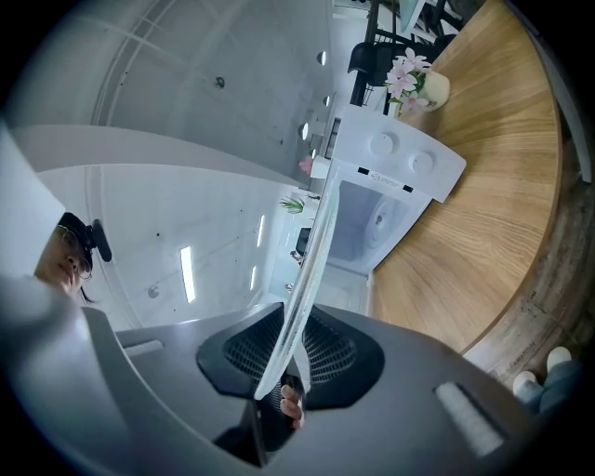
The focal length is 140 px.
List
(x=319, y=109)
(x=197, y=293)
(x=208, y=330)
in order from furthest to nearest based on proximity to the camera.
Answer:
(x=319, y=109), (x=197, y=293), (x=208, y=330)

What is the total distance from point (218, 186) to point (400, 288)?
3.609 meters

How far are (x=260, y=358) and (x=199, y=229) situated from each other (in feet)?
11.631

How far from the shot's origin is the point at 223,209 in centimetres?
338.1

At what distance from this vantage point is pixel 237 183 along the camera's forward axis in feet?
11.411

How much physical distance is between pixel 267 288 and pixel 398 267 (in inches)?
254.88

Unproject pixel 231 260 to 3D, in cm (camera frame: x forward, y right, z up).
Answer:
(431.4, -213.9, -79.9)

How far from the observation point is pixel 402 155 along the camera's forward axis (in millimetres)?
182

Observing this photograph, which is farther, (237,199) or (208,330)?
(237,199)

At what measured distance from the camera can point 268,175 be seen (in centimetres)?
261.0

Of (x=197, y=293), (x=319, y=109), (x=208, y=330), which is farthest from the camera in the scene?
(x=319, y=109)

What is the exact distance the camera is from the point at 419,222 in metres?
0.286

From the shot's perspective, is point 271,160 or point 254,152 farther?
point 271,160

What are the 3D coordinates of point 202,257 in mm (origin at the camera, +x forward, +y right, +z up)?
(3137, -2371, -523)

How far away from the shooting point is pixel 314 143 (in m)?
5.085

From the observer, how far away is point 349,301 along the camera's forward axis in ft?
1.333

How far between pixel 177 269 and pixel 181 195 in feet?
5.180

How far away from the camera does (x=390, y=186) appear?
0.252 m

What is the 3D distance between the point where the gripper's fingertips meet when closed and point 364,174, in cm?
27.5

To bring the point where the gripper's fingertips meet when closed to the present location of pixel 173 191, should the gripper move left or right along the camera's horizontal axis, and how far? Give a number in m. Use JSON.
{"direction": "left", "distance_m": 2.182}

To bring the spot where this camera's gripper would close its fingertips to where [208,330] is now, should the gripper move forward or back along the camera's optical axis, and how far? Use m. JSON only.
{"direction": "back", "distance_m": 0.048}

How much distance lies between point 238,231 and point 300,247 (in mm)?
3194

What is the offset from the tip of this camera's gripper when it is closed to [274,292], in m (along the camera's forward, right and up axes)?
(5.947, -0.985, -2.474)

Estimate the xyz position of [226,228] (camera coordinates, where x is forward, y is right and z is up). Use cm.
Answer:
(370.5, -196.9, 22.4)

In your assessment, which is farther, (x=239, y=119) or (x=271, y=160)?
(x=271, y=160)

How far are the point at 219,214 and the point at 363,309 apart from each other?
3724 millimetres

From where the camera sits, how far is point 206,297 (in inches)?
142.32
